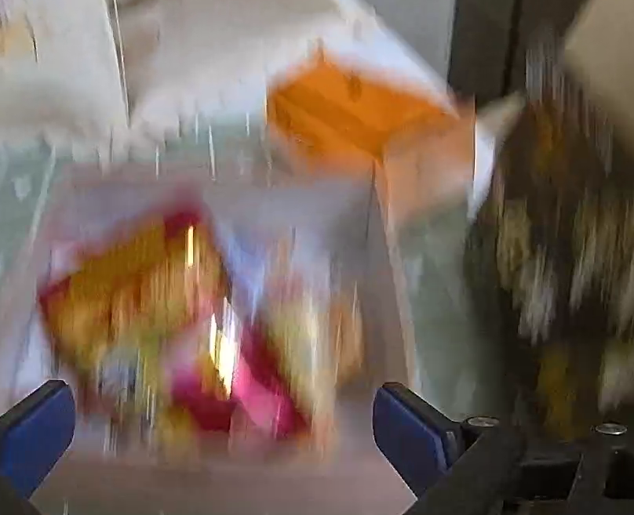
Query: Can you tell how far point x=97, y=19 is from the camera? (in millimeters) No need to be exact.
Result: 460 mm
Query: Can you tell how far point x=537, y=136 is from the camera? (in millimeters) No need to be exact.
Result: 291 mm
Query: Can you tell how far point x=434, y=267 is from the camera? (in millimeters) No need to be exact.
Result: 374 mm
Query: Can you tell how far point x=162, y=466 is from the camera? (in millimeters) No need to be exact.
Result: 206 mm
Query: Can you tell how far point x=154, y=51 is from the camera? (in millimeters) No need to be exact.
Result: 510 mm
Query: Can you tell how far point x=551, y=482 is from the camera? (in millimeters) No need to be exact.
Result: 79 mm
